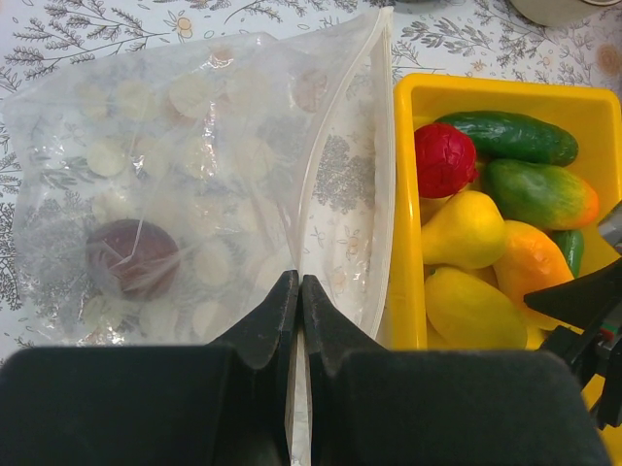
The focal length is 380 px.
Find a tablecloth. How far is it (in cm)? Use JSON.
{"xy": [98, 29], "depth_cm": 29.9}
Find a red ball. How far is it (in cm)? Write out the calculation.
Pixel: (444, 158)
Edge pixels: (444, 123), (449, 195)
Size in pixels = sqrt((449 - 444)^2 + (195 - 123)^2) = 72 px
Actual size: about 6.1 cm
Distance = focal length * actual size / size in pixels = 380 * 6.1 / 72 = 32.2 cm
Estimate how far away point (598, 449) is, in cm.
2.9
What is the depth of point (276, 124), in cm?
33.7
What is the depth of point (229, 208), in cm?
32.4
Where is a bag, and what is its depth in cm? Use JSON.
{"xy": [195, 136], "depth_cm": 31.8}
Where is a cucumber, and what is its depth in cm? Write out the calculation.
Pixel: (510, 136)
Edge pixels: (504, 158), (509, 112)
Size in pixels = sqrt((509 - 504)^2 + (158 - 112)^2) = 46 px
Actual size: about 4.3 cm
Distance = focal length * actual size / size in pixels = 380 * 4.3 / 46 = 35.5 cm
